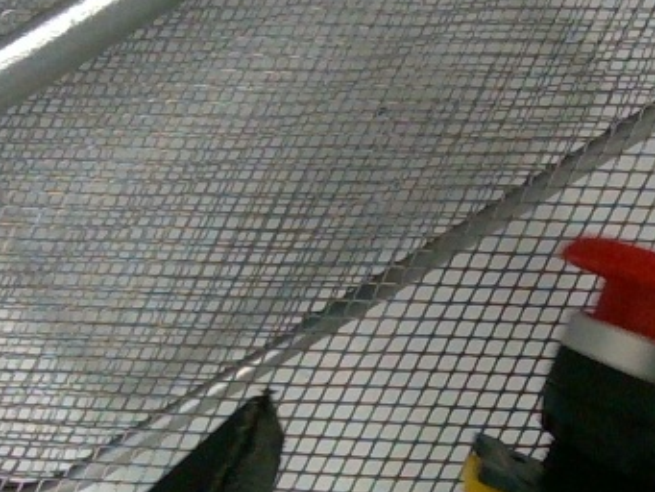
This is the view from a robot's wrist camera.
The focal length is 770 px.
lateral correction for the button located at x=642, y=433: right: 0.7 in
